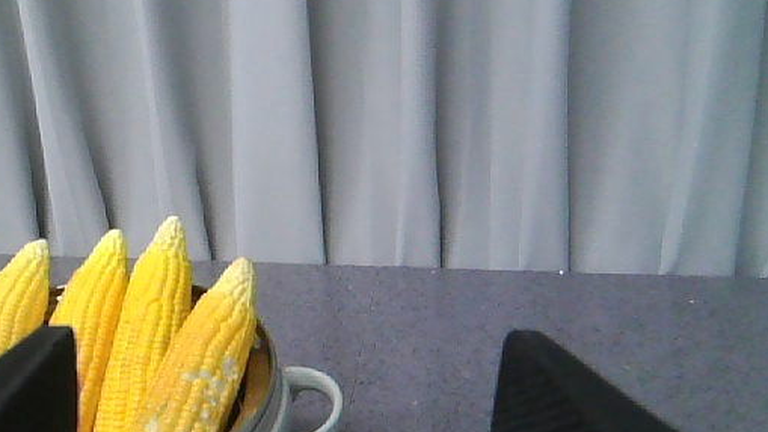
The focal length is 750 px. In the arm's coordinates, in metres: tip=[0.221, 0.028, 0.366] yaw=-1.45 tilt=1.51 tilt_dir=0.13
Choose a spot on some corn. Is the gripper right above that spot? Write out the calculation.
Corn: pixel (151, 340)
Going straight down, the gripper lands: below the image
Gap right in the image: about -0.091 m
Gap up in the image: about 0.277 m
Image right, in the arm's axes = (cos(yaw), sin(yaw)) = (cos(-1.45), sin(-1.45)) = (0.121, -0.993)
Image up, in the arm's axes = (-sin(yaw), cos(yaw)) = (0.993, 0.121)
Move = gap right * image right + gap up * image up = -0.091 * (0.121, -0.993) + 0.277 * (0.993, 0.121) = (0.264, 0.124) m
Goal = tip + move = (0.221, 0.028) + (0.264, 0.124) = (0.485, 0.152) m
Distance to move = sqrt(0.264^2 + 0.124^2) = 0.292 m
Lined up (within 0.02 m)? 0.292 >= 0.02, so no
